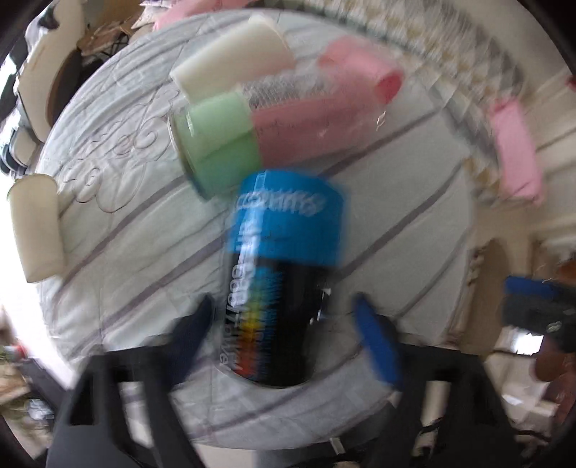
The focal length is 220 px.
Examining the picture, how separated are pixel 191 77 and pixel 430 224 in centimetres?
23.2

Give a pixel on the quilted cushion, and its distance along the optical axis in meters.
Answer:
(377, 201), 0.167 meters

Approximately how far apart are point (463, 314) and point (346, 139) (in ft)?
0.688

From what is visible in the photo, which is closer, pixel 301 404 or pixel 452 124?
pixel 301 404

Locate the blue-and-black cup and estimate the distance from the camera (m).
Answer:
[284, 284], 0.098 m

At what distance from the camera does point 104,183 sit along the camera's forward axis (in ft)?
0.492

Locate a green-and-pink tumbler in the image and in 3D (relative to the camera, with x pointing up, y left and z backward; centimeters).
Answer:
[259,133], at (5.5, 1.2, -10.8)

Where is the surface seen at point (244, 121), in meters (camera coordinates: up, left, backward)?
(0.060, 0.020, -0.103)

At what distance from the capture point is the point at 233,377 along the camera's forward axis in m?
0.140

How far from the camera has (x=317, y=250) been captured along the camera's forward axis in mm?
103

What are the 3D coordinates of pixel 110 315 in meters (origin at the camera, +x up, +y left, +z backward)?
(-0.067, 0.146, -0.137)

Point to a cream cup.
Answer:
(233, 61)

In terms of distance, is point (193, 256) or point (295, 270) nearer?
point (295, 270)

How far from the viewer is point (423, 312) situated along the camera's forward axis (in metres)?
0.159

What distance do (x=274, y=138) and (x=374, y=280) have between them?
124mm

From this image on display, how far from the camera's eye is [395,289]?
15.9cm

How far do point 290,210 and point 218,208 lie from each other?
0.247ft

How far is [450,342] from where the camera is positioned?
159 millimetres

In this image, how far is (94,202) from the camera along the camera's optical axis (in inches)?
5.79

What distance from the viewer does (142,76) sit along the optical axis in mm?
167

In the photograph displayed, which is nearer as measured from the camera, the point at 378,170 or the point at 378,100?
the point at 378,100
